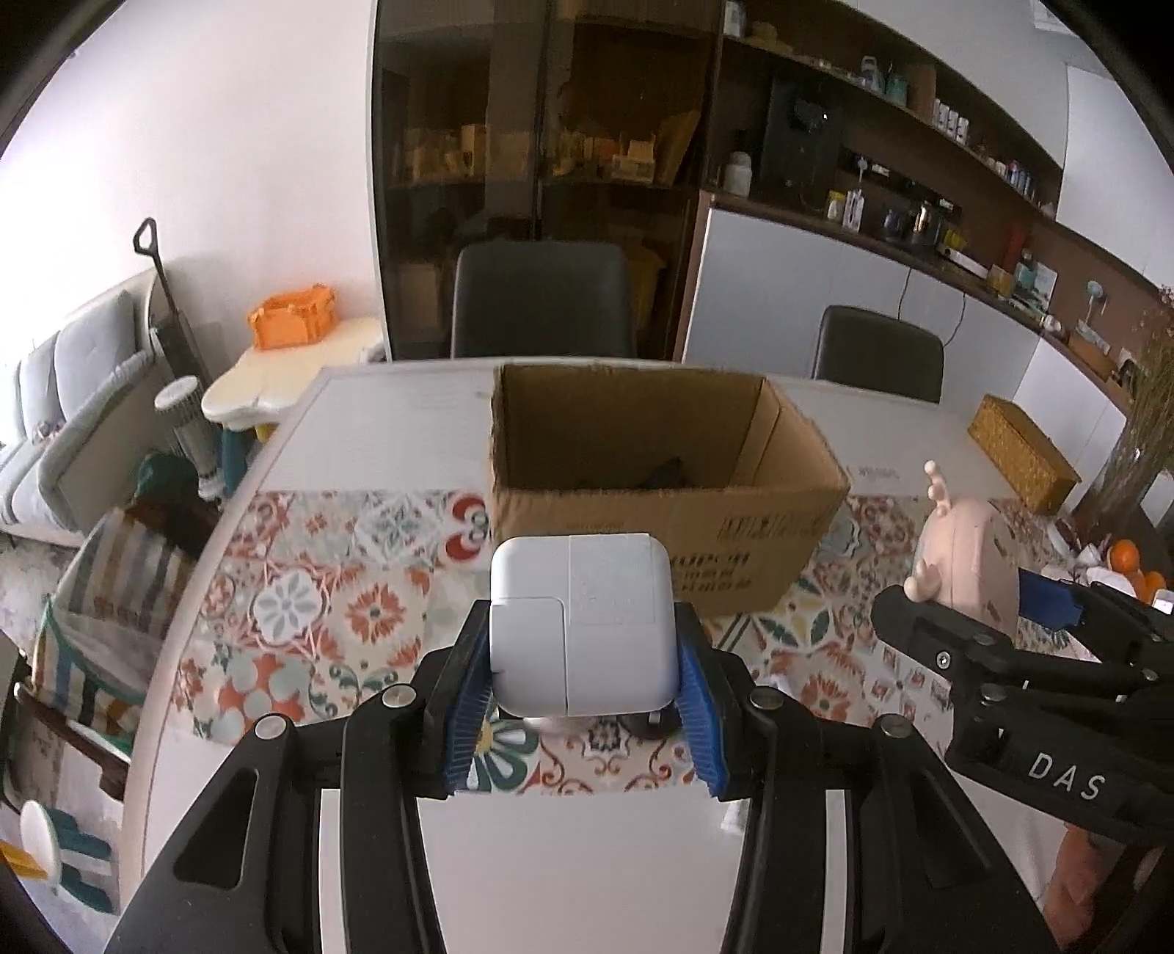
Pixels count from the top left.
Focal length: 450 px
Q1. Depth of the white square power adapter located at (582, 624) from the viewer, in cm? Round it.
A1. 10 centimeters

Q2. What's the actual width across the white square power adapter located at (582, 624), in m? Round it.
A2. 0.04 meters

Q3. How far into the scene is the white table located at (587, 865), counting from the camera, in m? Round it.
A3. 0.22 meters

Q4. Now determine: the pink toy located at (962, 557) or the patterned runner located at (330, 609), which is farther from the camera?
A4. The patterned runner

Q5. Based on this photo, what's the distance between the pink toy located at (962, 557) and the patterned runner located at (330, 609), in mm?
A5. 412 millimeters

